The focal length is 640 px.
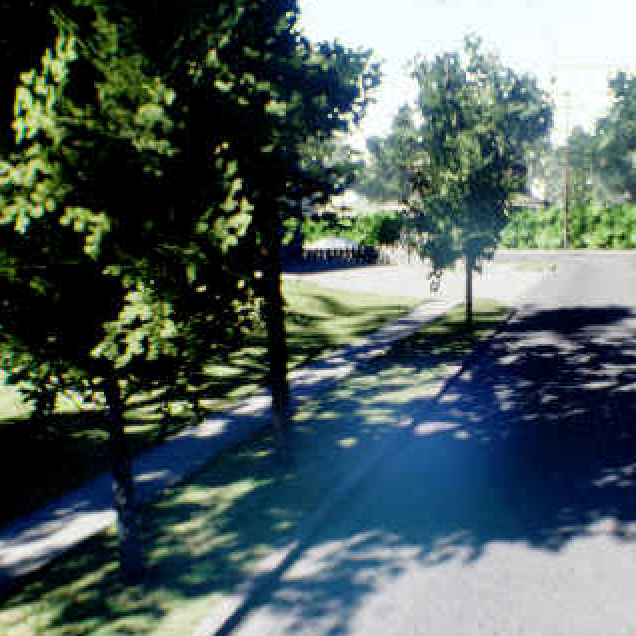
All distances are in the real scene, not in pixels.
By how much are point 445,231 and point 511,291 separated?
1072 cm

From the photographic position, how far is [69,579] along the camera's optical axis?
628 centimetres

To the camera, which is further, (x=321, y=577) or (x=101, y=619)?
(x=321, y=577)

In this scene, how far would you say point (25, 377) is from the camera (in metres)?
5.75

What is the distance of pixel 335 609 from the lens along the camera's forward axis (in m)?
5.46

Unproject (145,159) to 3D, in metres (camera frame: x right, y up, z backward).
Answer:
(-1.03, 1.00, -4.37)

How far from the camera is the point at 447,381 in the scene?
11908 millimetres

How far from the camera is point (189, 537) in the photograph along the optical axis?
22.4ft

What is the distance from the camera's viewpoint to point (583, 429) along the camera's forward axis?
355 inches

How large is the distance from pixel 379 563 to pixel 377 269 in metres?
27.5

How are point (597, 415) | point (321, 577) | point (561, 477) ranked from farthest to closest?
point (597, 415)
point (561, 477)
point (321, 577)

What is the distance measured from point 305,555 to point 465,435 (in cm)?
372

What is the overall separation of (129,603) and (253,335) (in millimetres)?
12255

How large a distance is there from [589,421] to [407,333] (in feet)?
26.2

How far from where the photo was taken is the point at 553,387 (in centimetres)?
1132

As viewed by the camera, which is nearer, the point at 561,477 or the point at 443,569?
the point at 443,569

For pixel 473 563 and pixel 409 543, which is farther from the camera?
pixel 409 543

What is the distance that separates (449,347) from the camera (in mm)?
14903

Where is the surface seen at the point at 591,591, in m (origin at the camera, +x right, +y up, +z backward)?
(2.37, -2.38, -5.16)

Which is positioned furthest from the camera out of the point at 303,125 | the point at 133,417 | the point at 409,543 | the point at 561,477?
the point at 133,417

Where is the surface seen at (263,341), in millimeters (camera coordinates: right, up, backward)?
(-1246, -607, -17157)

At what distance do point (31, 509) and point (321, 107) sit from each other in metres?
5.71

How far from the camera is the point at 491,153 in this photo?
591 inches
